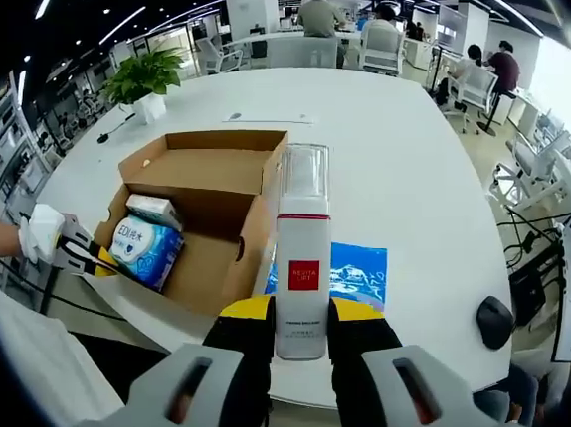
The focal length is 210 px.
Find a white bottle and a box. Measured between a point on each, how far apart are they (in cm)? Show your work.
White bottle: pixel (302, 255), depth ~ 9.8 cm
Box: pixel (216, 176), depth ~ 30.8 cm
Gap in the image plane ~ 14.2 cm
Depth gap = 30.8 - 9.8 = 21.0 cm
Straight-line distance = sqrt(gap in the image plane**2 + depth gap**2) = sqrt(14.2**2 + 21.0**2) = 25.4 cm
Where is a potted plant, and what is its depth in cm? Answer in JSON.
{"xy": [139, 83], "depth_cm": 52.9}
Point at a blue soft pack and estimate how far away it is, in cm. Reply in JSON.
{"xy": [145, 249], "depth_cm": 25.5}
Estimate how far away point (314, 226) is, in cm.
10.0
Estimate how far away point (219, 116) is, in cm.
61.8
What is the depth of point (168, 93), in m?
0.960
